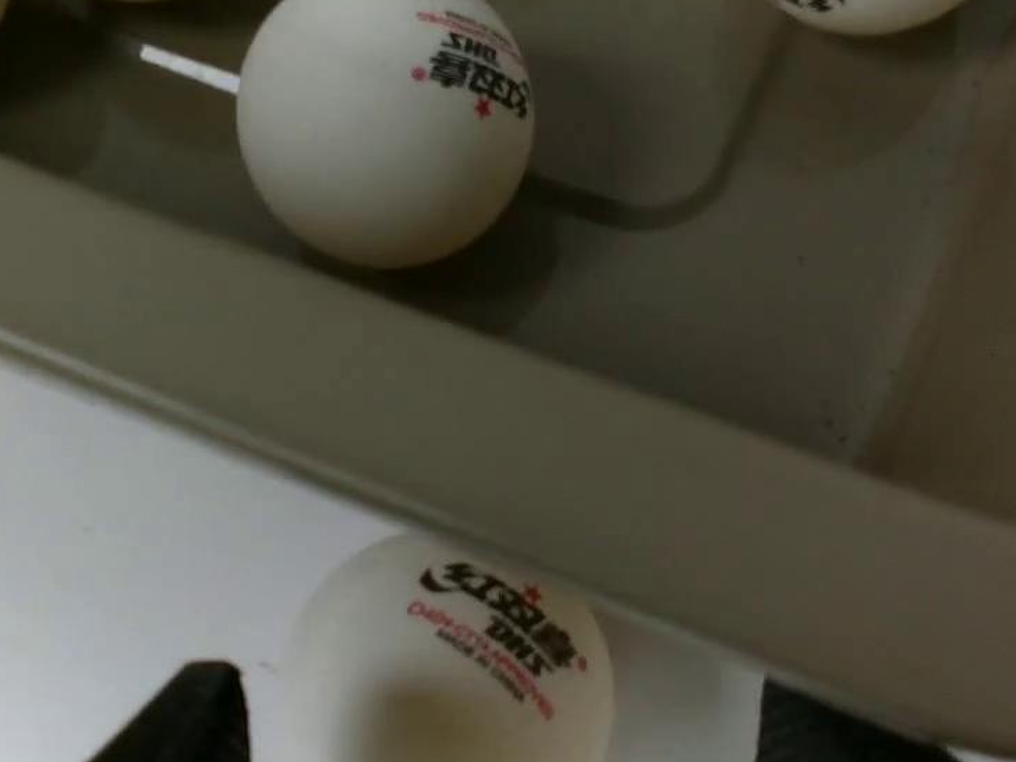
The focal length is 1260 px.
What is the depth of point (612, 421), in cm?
8.4
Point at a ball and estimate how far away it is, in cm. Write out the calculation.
Position in the image: (382, 96)
Opposite edges: (237, 114), (533, 114)
Apparent span = 533 - 237 = 296 px
Real span ≈ 3.8 cm
Distance from the camera = focal length · real span / apparent span = 1260 · 3.8 / 296 = 16.2 cm
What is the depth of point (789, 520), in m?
0.08
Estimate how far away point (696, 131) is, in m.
0.19
